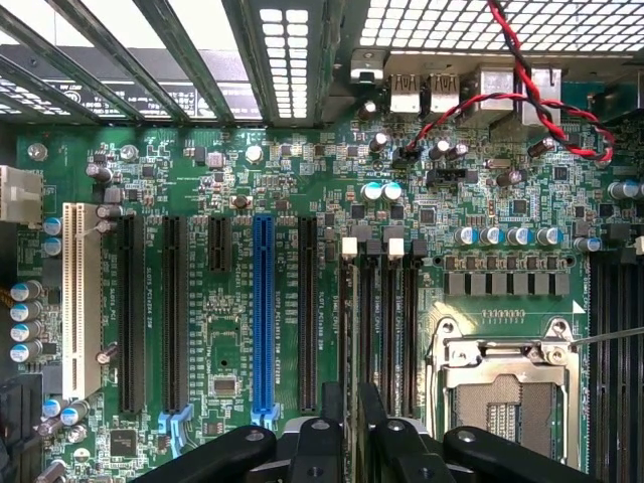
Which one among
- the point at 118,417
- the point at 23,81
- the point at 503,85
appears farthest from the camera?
the point at 118,417

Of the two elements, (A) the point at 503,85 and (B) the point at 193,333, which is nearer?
(A) the point at 503,85

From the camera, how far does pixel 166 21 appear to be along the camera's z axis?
0.330 feet

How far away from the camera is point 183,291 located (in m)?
0.185

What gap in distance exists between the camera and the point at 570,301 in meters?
0.195

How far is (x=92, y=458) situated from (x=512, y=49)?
0.752 ft

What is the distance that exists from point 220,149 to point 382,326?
0.376 ft

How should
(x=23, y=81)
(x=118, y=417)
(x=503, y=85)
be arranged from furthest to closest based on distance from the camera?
(x=118, y=417) → (x=503, y=85) → (x=23, y=81)

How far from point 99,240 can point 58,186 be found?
0.033 m

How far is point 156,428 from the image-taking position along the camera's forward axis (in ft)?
0.613

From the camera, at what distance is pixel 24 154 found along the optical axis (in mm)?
183

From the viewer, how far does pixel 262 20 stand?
0.322ft

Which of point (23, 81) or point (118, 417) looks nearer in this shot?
point (23, 81)

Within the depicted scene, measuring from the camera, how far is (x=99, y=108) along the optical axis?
187 mm

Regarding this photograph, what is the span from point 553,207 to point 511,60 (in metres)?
0.077

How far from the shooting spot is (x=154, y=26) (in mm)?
102

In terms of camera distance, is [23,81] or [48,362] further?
[48,362]

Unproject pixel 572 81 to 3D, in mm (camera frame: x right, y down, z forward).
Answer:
(115, -76, 179)

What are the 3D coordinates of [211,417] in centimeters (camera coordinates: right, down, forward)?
(-5.2, 8.2, 18.8)

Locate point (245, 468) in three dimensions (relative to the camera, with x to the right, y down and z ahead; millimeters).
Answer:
(-18, 52, 93)

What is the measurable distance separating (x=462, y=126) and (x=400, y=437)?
145mm

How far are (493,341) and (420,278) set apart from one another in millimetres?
46

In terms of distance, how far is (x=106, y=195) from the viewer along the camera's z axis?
183mm
